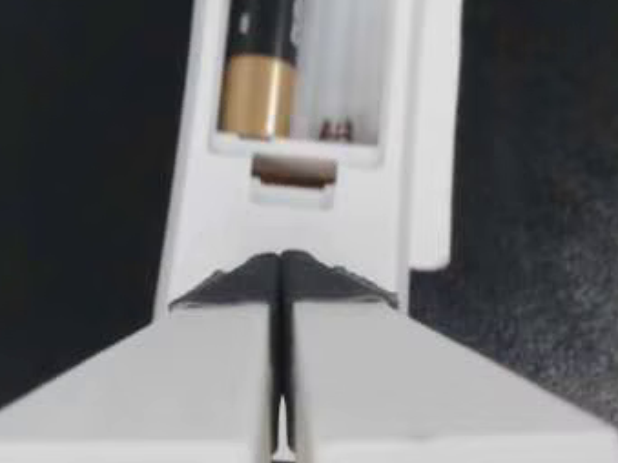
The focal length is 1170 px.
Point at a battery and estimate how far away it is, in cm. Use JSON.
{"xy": [267, 11], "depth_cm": 20.9}
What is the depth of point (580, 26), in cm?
24.4
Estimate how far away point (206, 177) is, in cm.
20.7
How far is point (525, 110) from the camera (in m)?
0.24
